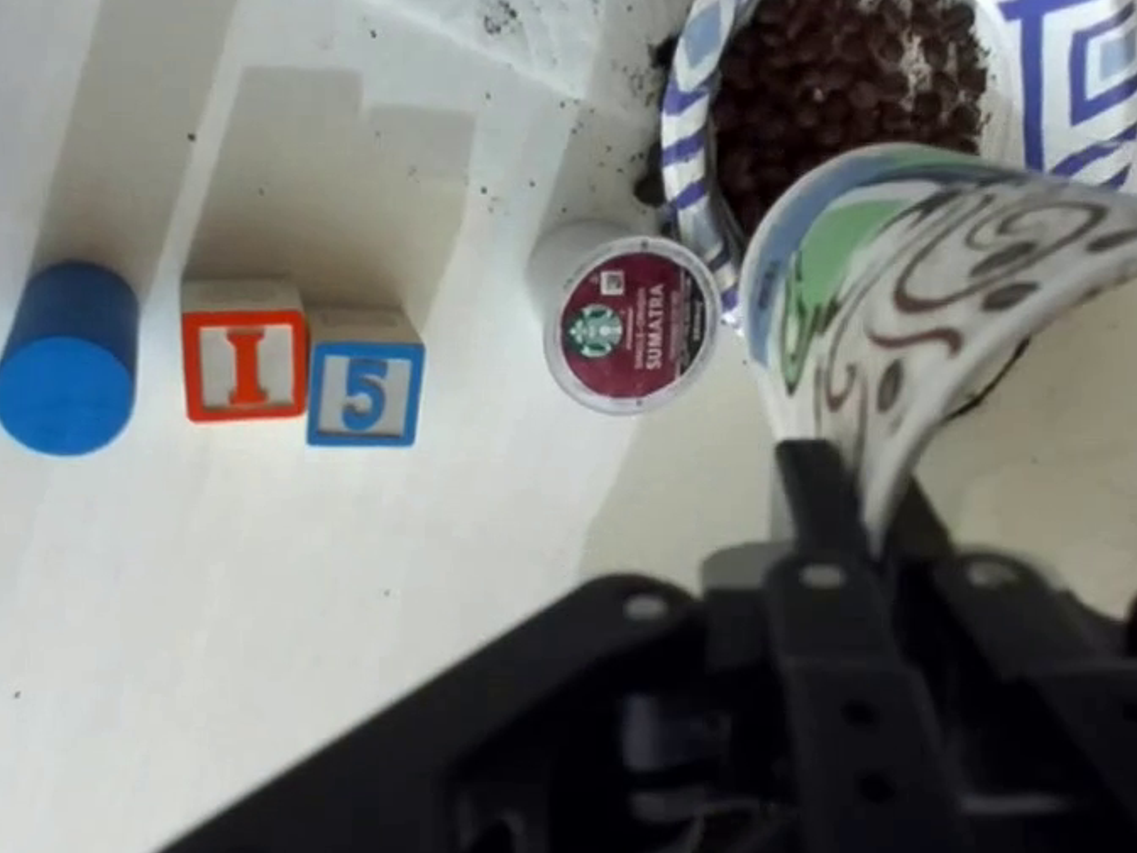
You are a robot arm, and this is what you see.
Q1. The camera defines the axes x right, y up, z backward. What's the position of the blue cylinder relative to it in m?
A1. (-0.120, 0.006, -0.276)

